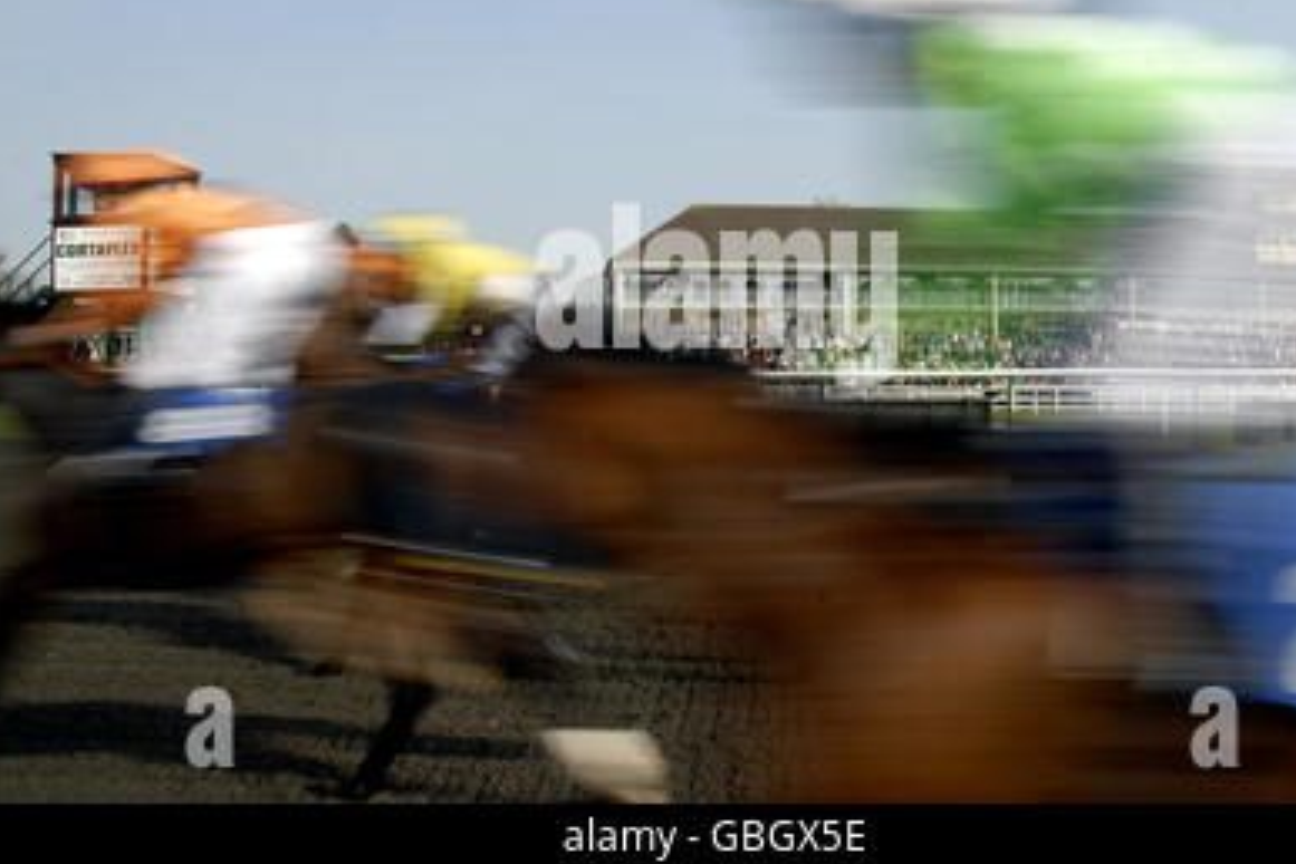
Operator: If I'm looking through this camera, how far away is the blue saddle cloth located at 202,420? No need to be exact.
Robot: 481 cm
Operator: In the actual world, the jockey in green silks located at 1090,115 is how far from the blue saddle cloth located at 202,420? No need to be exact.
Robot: 260 cm
